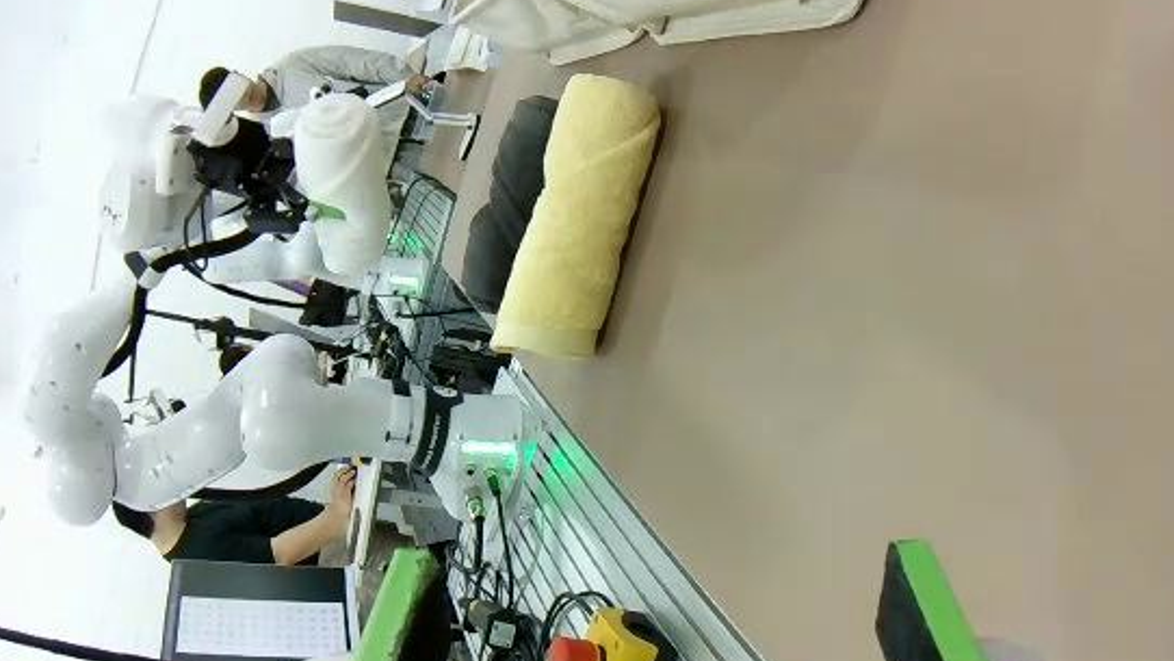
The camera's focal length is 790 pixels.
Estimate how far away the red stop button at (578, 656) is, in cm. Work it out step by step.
Real size ≈ 5.1 cm
Edge pixels: (546, 656), (603, 656)
Size in the image = 603 - 546 = 57 px
Depth = focal length × real size / size in the image = 790 × 5.1 / 57 = 70.7 cm
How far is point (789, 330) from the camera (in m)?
0.405
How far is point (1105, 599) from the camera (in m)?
0.227
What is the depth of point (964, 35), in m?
0.331
